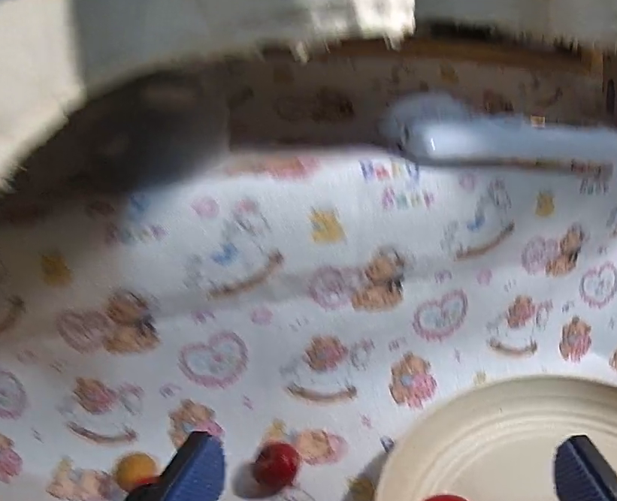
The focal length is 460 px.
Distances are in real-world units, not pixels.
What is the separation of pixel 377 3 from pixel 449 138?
98mm

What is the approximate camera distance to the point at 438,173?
0.740 ft

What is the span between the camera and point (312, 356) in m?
0.25

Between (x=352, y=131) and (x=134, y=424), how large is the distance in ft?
0.72

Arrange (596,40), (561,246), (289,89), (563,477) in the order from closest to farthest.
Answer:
(563,477) → (596,40) → (561,246) → (289,89)

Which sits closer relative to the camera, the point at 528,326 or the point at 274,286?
the point at 274,286

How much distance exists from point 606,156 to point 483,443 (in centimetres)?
18.2

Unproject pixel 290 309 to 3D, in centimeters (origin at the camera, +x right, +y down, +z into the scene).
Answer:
(-0.9, 3.0, 23.4)

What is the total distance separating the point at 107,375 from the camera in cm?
22.1

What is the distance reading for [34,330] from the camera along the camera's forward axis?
20.2 centimetres

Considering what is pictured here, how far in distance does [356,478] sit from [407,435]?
0.127 ft

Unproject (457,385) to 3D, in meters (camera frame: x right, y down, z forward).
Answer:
(0.092, 0.084, 0.269)

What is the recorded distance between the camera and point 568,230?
0.26 metres

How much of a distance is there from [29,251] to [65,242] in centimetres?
2.0

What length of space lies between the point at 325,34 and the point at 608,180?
219 millimetres

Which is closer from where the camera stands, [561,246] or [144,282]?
[144,282]

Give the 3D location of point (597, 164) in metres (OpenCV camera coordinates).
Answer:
(0.178, -0.060, 0.247)

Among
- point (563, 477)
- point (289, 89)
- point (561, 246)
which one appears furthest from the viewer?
point (289, 89)

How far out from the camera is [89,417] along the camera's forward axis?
22.6 cm

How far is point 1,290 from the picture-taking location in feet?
0.62

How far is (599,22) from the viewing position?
6.78 inches

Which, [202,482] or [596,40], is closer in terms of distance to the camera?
[202,482]

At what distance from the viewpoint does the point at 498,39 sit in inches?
14.51
